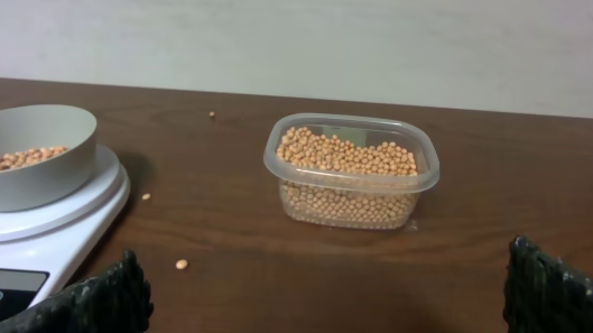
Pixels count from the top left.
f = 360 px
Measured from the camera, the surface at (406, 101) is 605 millimeters away.
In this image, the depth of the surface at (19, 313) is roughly 252 millimeters.
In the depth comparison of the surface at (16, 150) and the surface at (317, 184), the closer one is the surface at (317, 184).
